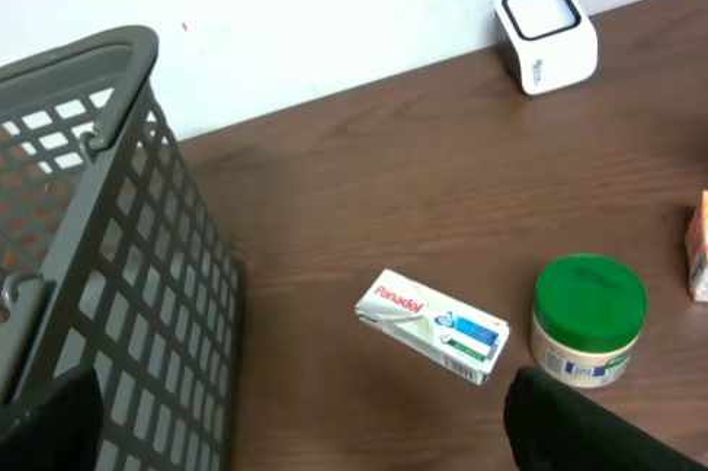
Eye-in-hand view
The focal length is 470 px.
> Give an estimate of the overall length of the white Panadol box.
12.1 centimeters
> i wonder if the white Panadol box is wider than 2.9 centimeters
yep
